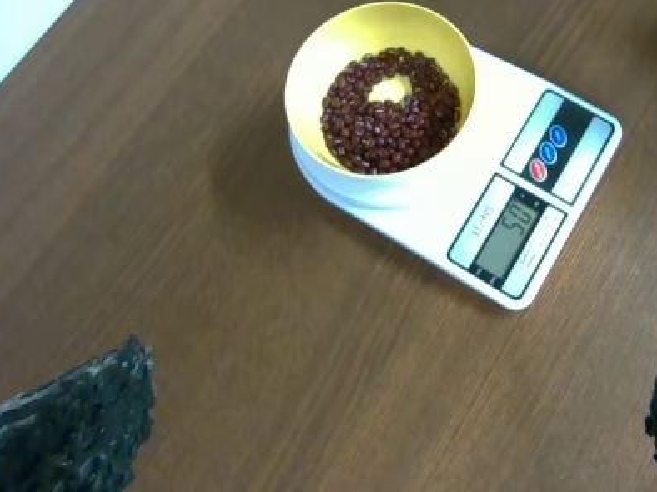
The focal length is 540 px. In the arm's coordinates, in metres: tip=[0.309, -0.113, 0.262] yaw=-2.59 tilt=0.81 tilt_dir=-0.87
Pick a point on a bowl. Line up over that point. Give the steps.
Bowl: at (309, 142)
Spot straight below the gripper: (474, 386)
Offset right in the image ≈ -0.096 m
Offset up in the image ≈ 0.144 m
Image right, in the arm's axes = (cos(yaw), sin(yaw)) = (cos(-2.59), sin(-2.59)) = (-0.852, -0.524)
Image up, in the arm's axes = (-sin(yaw), cos(yaw)) = (0.524, -0.852)
Move = offset right × image right + offset up × image up = -0.096 × (-0.852, -0.524) + 0.144 × (0.524, -0.852) = (0.157, -0.072) m
New position = tip + move = (0.309, -0.113) + (0.157, -0.072) = (0.466, -0.185) m
Distance to move = √(0.157² + (-0.072)²) = 0.173 m
Lined up already (within 0.02 m)? 0.173 ≥ 0.02, so no
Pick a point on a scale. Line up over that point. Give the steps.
Scale: at (532, 209)
Spot straight below the gripper: (474, 386)
Offset right in the image ≈ 0.043 m
Offset up in the image ≈ 0.112 m
Image right, in the arm's axes = (cos(yaw), sin(yaw)) = (cos(-2.59), sin(-2.59)) = (-0.852, -0.524)
Image up, in the arm's axes = (-sin(yaw), cos(yaw)) = (0.524, -0.852)
Move = offset right × image right + offset up × image up = 0.043 × (-0.852, -0.524) + 0.112 × (0.524, -0.852) = (0.022, -0.118) m
New position = tip + move = (0.309, -0.113) + (0.022, -0.118) = (0.331, -0.231) m
Distance to move = √(0.022² + (-0.118)²) = 0.120 m
Lined up already (within 0.02 m)? 0.120 ≥ 0.02, so no
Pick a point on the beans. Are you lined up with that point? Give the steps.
Beans: at (376, 117)
Spot straight below the gripper: (474, 386)
Offset right in the image ≈ -0.058 m
Offset up in the image ≈ 0.169 m
Image right, in the arm's axes = (cos(yaw), sin(yaw)) = (cos(-2.59), sin(-2.59)) = (-0.852, -0.524)
Image up, in the arm's axes = (-sin(yaw), cos(yaw)) = (0.524, -0.852)
Move = offset right × image right + offset up × image up = -0.058 × (-0.852, -0.524) + 0.169 × (0.524, -0.852) = (0.138, -0.114) m
New position = tip + move = (0.309, -0.113) + (0.138, -0.114) = (0.447, -0.227) m
Distance to move = √(0.138² + (-0.114)²) = 0.179 m
Lined up (within 0.02 m)? 0.179 ≥ 0.02, so no
